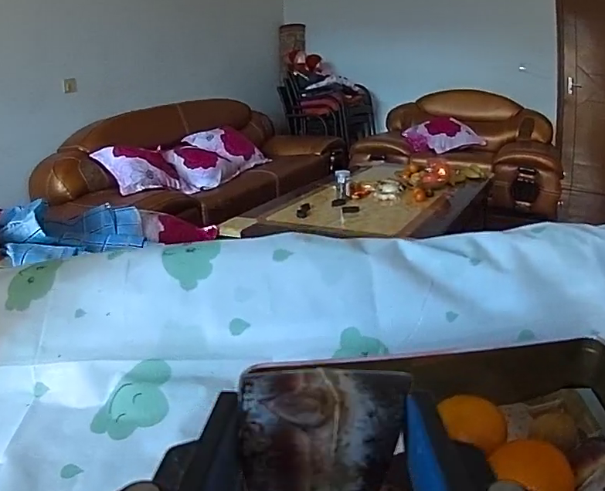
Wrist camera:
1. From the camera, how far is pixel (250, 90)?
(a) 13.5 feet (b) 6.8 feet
a
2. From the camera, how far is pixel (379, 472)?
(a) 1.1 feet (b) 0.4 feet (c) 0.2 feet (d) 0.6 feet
b
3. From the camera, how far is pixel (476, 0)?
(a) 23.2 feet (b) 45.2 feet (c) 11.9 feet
c
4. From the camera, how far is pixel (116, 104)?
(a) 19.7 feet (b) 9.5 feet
b
